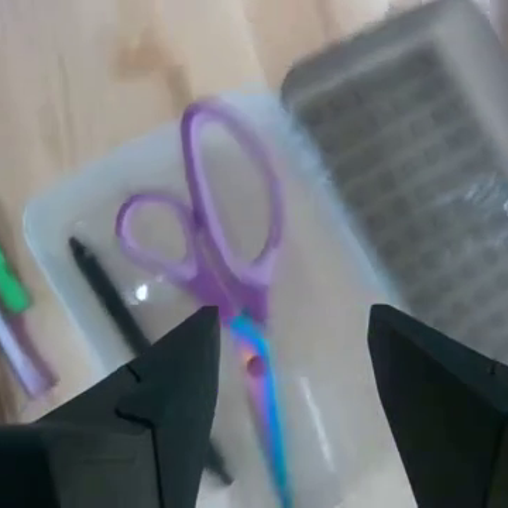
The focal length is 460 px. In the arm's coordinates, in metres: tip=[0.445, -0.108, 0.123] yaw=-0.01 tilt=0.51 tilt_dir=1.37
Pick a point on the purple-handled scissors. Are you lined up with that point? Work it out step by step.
Purple-handled scissors: at (227, 281)
Going straight down, the gripper lands at: (258, 325)
Offset right in the picture ≈ -0.016 m
Offset up in the picture ≈ 0.022 m
Picture right, in the arm's axes = (cos(yaw), sin(yaw)) = (cos(-0.01), sin(-0.01)) = (1.000, -0.010)
Picture up, in the arm's axes = (-sin(yaw), cos(yaw)) = (0.010, 1.000)
Move = offset right × picture right + offset up × picture up = -0.016 × (1.000, -0.010) + 0.022 × (0.010, 1.000) = (-0.016, 0.022) m
Goal = tip + move = (0.445, -0.108) + (-0.016, 0.022) = (0.429, -0.086) m
Length of the move = √((-0.016)² + 0.022²) = 0.027 m
Lined up (within 0.02 m)? 0.027 ≥ 0.02, so no
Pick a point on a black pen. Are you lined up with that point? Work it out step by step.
Black pen: at (99, 281)
Going straight down, the gripper lands at: (258, 325)
Offset right in the picture ≈ -0.078 m
Offset up in the picture ≈ 0.021 m
Picture right, in the arm's axes = (cos(yaw), sin(yaw)) = (cos(-0.01), sin(-0.01)) = (1.000, -0.010)
Picture up, in the arm's axes = (-sin(yaw), cos(yaw)) = (0.010, 1.000)
Move = offset right × picture right + offset up × picture up = -0.078 × (1.000, -0.010) + 0.021 × (0.010, 1.000) = (-0.078, 0.022) m
Goal = tip + move = (0.445, -0.108) + (-0.078, 0.022) = (0.367, -0.086) m
Length of the move = √((-0.078)² + 0.022²) = 0.081 m
Lined up (within 0.02 m)? 0.081 ≥ 0.02, so no
